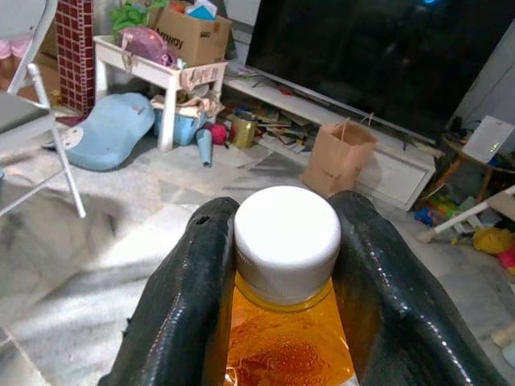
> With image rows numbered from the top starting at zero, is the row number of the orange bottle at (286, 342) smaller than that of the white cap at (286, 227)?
No.
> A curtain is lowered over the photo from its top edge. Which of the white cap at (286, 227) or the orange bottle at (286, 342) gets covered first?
The white cap.
